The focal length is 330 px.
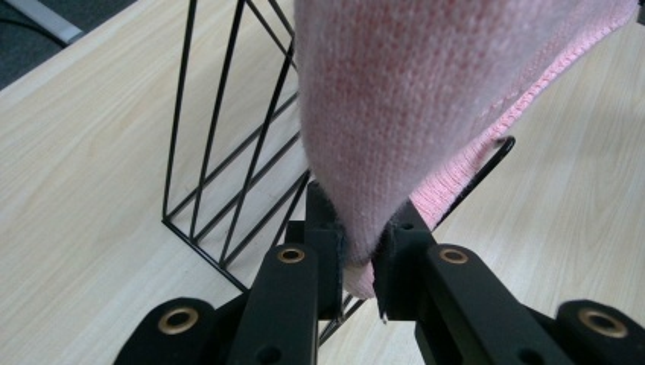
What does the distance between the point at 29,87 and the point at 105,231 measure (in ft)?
0.58

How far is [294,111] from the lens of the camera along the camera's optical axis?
33.5cm

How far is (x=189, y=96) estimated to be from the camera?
0.33 metres

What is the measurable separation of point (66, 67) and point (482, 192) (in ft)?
1.42

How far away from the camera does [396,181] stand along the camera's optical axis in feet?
0.24

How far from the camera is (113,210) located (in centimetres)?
27.7

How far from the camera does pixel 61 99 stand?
315mm

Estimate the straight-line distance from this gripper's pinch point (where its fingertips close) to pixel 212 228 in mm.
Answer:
197

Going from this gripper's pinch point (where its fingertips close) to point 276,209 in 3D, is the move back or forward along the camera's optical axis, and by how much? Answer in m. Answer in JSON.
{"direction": "forward", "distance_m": 0.177}

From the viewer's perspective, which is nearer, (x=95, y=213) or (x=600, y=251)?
(x=95, y=213)

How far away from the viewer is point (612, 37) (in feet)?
1.41

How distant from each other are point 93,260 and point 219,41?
25.1 cm

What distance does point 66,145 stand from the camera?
0.975 ft

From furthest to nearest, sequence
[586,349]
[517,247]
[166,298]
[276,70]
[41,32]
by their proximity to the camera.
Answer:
[41,32]
[276,70]
[517,247]
[166,298]
[586,349]

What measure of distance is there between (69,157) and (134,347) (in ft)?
1.04

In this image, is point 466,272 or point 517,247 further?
point 517,247

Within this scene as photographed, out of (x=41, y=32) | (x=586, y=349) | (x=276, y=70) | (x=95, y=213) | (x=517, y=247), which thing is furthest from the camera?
(x=41, y=32)

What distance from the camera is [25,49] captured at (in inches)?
45.82

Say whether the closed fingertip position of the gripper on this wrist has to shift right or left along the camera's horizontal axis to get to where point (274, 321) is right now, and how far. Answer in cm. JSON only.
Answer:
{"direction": "left", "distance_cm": 1.8}

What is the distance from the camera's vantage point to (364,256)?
0.303 feet

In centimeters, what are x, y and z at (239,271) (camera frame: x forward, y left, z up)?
(26.7, 6.7, -7.2)

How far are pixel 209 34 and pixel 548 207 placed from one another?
1.307 ft

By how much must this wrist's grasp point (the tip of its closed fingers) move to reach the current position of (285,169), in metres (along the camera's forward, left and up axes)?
(0.194, 0.044, 0.020)

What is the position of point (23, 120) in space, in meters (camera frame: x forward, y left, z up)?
(0.302, 0.276, 0.057)

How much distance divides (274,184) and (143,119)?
14.4cm

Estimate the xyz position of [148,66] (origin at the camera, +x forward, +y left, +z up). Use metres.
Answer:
(0.342, 0.182, 0.122)

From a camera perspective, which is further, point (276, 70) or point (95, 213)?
point (276, 70)
